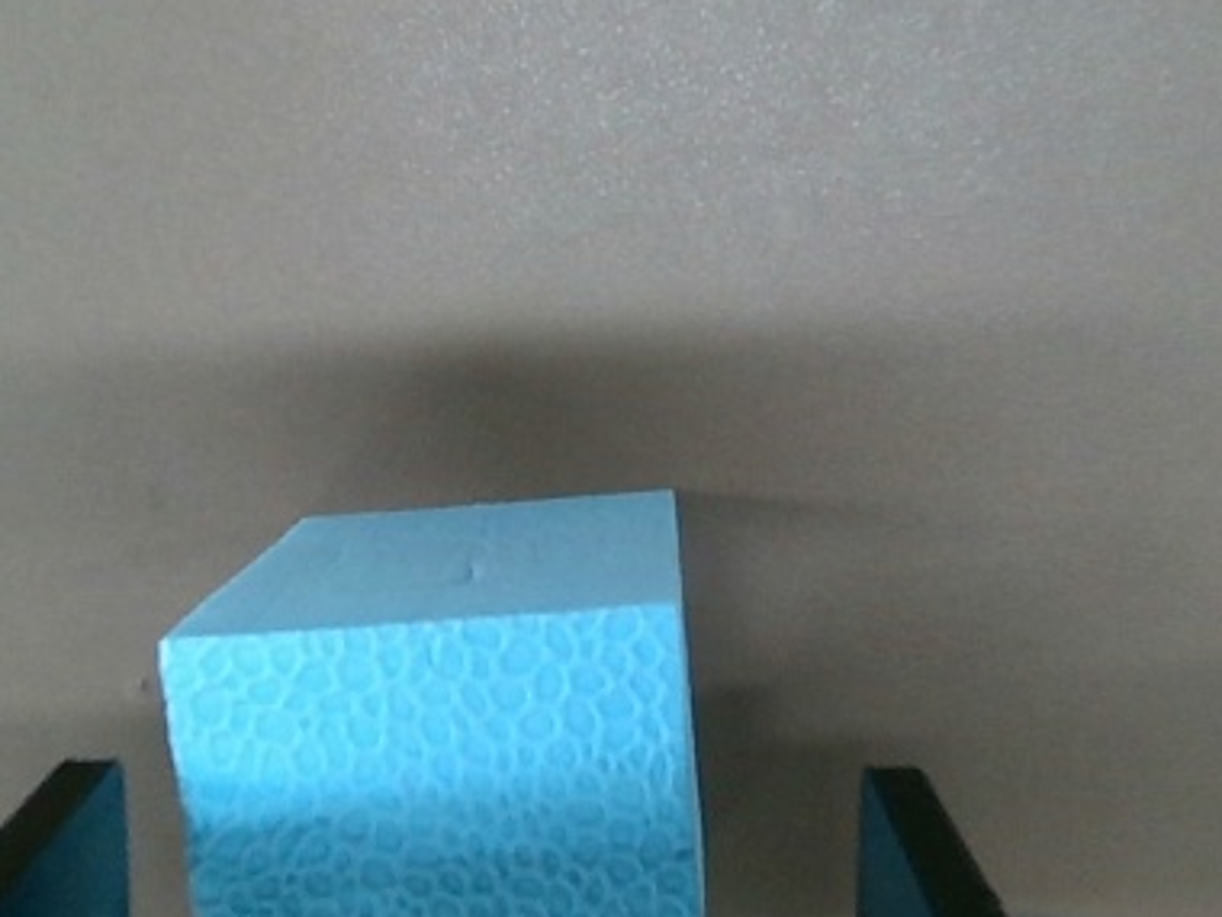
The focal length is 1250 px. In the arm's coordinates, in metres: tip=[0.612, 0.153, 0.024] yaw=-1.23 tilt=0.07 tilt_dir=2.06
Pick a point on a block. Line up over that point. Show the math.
Block: at (455, 805)
Where the gripper would land: (497, 791)
Gap right in the image ≈ 0.001 m
Gap up in the image ≈ 0.014 m
Image right, in the arm's axes = (cos(yaw), sin(yaw)) = (cos(-1.23), sin(-1.23)) = (0.334, -0.942)
Image up, in the arm's axes = (-sin(yaw), cos(yaw)) = (0.942, 0.334)
Move = gap right · image right + gap up · image up = 0.001 · (0.334, -0.942) + 0.014 · (0.942, 0.334) = (0.014, 0.004) m
New position = tip + move = (0.612, 0.153) + (0.014, 0.004) = (0.626, 0.157) m
Distance to move = √(0.014² + 0.004²) = 0.015 m
Lined up before moving (within 0.02 m)? 0.015 < 0.02, so yes
